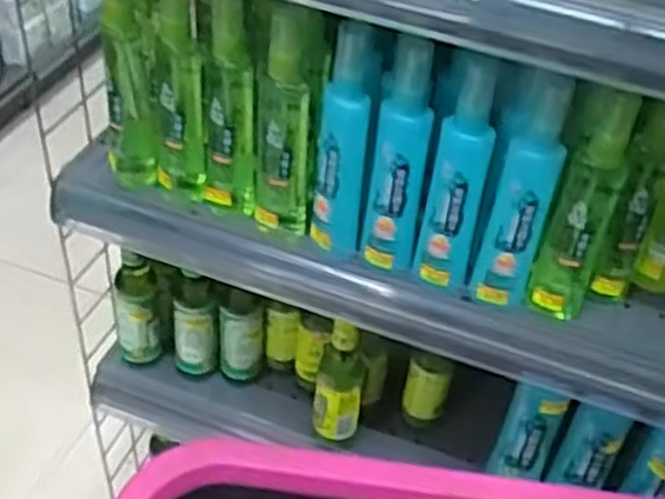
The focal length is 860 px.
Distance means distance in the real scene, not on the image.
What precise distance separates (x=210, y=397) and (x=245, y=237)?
0.820 ft

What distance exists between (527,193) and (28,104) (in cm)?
202.7

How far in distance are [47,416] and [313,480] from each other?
1666mm

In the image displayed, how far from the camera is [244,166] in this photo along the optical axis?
1.991 feet

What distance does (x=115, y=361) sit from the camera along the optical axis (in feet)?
2.735

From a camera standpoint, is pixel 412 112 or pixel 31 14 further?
pixel 31 14

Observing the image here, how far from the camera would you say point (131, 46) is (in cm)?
58.3

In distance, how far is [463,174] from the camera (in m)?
0.535

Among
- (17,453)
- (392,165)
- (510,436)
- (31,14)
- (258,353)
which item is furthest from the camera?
(31,14)

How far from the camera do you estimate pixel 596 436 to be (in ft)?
2.138

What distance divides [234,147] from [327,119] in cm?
7.9

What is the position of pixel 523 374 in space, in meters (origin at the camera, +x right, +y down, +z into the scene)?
(0.143, 0.094, 0.645)

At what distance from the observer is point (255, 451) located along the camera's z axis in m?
0.626

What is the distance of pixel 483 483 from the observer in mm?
607

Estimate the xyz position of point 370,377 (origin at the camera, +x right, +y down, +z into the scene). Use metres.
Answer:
(0.033, 0.111, 0.751)

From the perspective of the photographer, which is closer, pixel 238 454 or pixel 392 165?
pixel 392 165

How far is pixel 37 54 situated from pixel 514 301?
7.126 feet

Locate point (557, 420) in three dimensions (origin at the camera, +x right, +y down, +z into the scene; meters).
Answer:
(0.175, 0.133, 0.666)

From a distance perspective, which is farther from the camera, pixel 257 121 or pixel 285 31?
pixel 257 121

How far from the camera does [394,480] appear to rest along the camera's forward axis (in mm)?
613

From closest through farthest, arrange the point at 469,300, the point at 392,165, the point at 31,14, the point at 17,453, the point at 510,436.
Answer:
the point at 392,165
the point at 469,300
the point at 510,436
the point at 17,453
the point at 31,14

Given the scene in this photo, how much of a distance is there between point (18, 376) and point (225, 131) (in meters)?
1.678

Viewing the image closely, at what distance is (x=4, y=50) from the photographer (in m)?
2.193
